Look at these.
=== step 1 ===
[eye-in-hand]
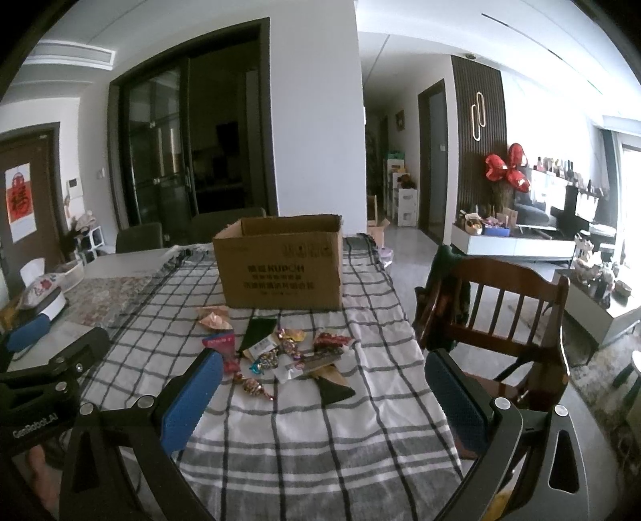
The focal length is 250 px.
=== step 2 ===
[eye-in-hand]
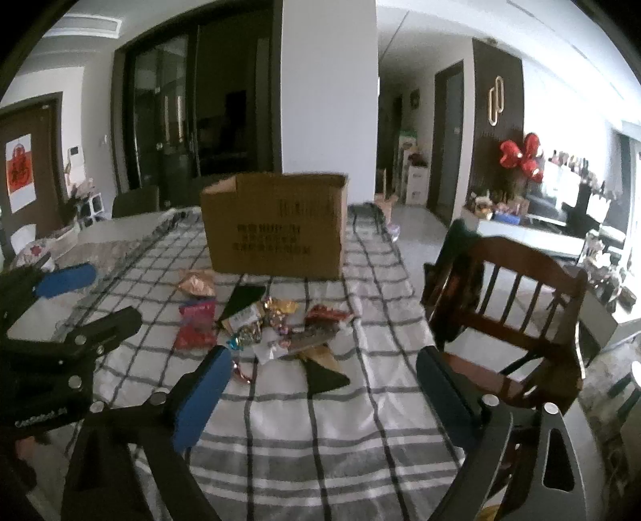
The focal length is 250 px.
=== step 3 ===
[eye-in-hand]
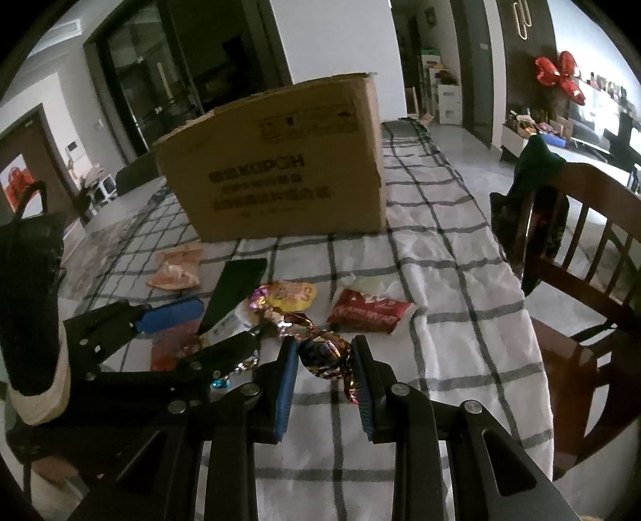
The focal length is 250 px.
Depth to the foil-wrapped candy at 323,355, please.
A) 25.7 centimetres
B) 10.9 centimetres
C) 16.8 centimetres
B)
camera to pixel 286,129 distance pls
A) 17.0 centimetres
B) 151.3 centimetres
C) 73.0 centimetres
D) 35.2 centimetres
A)
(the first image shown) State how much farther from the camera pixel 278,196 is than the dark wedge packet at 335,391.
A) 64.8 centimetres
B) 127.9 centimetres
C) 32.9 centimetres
B)
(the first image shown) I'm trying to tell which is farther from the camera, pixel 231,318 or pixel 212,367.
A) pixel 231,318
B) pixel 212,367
A)
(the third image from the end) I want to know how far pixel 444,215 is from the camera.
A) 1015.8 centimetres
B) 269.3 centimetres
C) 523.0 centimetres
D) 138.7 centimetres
B)
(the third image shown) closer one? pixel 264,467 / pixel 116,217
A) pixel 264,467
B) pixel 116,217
A)
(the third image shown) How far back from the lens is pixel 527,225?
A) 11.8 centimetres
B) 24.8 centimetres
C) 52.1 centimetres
B)
